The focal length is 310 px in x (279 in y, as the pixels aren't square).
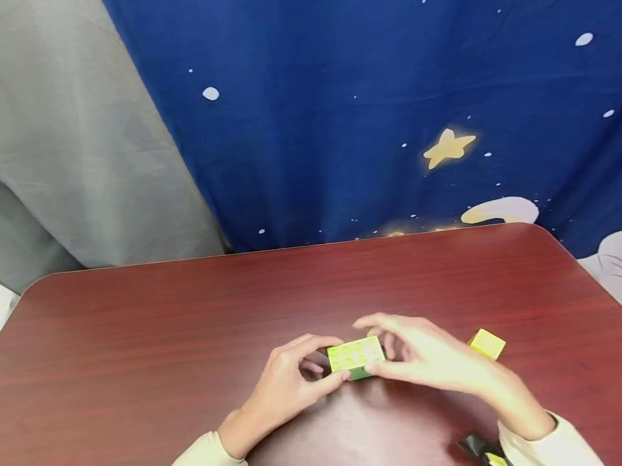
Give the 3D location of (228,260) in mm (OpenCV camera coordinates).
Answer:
(-160, 59, 584)

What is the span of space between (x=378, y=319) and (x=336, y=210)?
0.767 feet

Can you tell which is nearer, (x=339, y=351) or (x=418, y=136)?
(x=339, y=351)

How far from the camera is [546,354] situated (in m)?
0.442

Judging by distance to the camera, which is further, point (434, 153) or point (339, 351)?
point (434, 153)

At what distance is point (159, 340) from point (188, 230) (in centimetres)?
19.8

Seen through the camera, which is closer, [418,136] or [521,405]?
[521,405]

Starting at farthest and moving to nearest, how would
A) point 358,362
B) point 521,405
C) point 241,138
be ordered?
1. point 241,138
2. point 358,362
3. point 521,405

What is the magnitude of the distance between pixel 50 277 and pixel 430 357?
25.64 inches

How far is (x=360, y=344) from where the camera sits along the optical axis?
365 millimetres

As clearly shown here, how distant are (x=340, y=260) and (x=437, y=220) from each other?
0.209 meters

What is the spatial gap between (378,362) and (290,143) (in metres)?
0.316

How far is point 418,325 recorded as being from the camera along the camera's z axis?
336 millimetres

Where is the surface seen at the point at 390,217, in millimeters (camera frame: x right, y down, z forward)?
(146, -32, 569)

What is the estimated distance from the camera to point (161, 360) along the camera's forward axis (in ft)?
1.415

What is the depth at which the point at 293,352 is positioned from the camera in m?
0.339

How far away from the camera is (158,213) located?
0.473 metres

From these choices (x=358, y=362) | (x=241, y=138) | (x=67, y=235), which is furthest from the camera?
(x=67, y=235)

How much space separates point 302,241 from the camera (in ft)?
1.960

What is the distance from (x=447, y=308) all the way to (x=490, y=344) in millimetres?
93

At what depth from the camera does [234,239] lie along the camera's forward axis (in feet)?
1.844

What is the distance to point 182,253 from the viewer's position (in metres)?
0.570

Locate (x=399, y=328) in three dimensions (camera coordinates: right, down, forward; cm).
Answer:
(9.6, 11.5, 33.8)
